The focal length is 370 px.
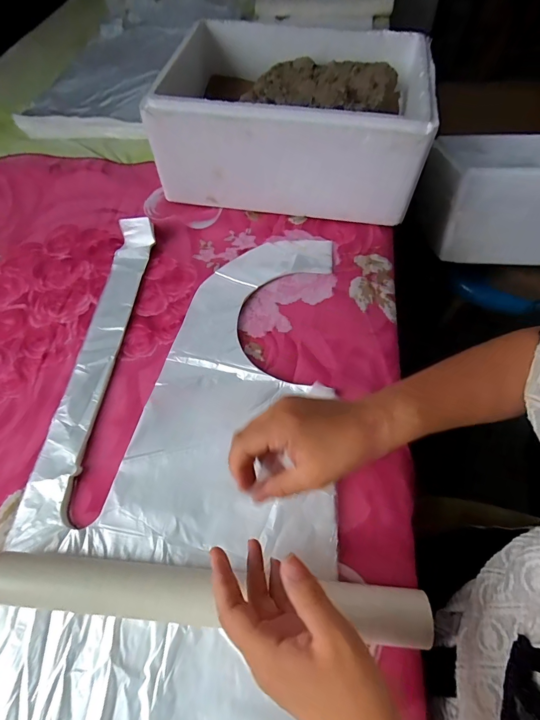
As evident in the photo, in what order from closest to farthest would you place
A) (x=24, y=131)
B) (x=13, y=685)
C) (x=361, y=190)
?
(x=13, y=685), (x=361, y=190), (x=24, y=131)

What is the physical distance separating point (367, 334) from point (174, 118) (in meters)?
0.367

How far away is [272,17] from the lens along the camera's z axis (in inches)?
35.17

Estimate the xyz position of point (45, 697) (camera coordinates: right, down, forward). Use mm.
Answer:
(-178, 269, 292)

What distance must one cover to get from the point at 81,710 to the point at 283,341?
0.383m

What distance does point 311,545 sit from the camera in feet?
1.117

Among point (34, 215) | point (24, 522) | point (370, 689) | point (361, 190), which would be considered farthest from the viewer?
point (34, 215)

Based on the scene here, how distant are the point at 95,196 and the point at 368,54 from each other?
1.578ft

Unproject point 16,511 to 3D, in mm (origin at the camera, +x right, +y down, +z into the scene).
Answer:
(-253, 152, 366)

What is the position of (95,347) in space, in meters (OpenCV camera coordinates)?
(-0.218, -0.015, 0.457)

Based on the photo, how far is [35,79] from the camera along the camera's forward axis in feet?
2.653

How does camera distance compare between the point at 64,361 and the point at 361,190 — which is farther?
the point at 361,190

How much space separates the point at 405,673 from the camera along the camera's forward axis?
30.0 cm

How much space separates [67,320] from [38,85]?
677 mm

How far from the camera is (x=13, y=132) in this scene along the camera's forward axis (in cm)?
68.1

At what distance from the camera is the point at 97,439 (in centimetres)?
40.0

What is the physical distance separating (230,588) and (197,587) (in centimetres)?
7.3

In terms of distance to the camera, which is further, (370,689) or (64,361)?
(64,361)

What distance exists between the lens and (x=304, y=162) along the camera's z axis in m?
0.487

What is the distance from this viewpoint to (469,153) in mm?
736

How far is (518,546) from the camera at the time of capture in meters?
0.310

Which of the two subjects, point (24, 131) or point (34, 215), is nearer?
point (34, 215)

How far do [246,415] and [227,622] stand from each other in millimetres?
202
